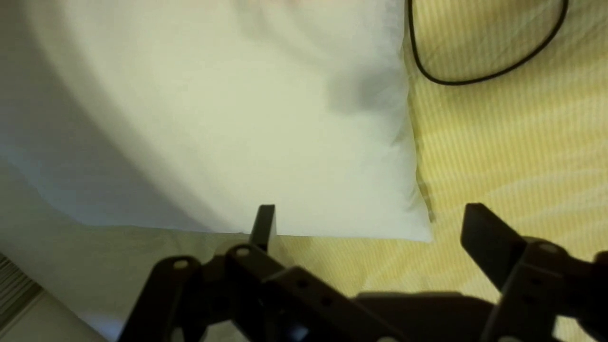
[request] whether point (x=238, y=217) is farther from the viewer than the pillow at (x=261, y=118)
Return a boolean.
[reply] True
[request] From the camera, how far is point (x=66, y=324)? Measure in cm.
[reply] Depth: 116 cm.
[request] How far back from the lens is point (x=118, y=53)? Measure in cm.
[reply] Looks like 36 cm.
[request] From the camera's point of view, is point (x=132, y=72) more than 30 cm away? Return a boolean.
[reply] True
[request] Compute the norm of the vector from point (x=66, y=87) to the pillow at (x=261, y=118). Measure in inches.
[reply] Around 9 in, point to point.
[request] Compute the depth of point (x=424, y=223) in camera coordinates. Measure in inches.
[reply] It's about 20 in away.
